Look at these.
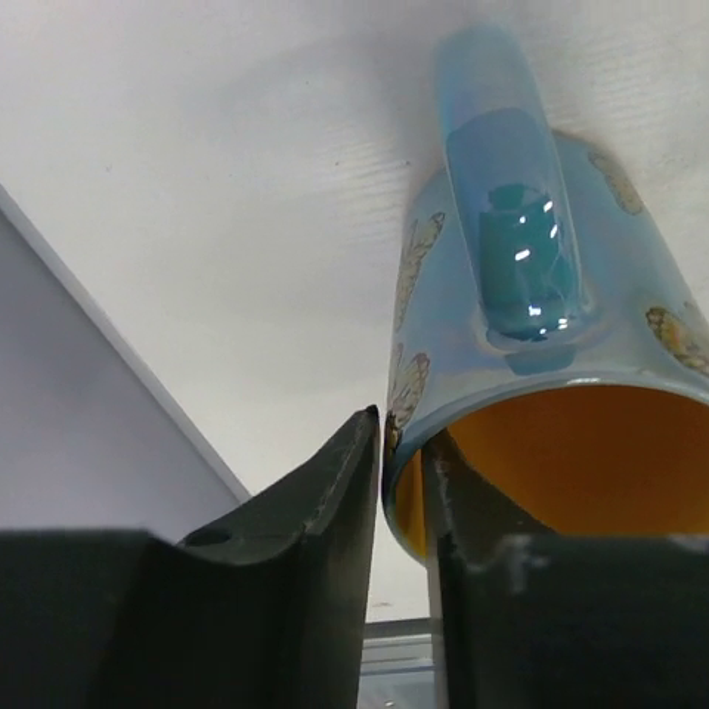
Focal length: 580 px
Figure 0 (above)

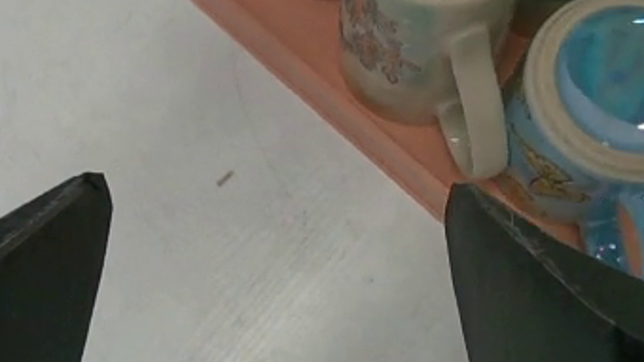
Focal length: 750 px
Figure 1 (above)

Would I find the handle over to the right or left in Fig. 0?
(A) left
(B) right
B
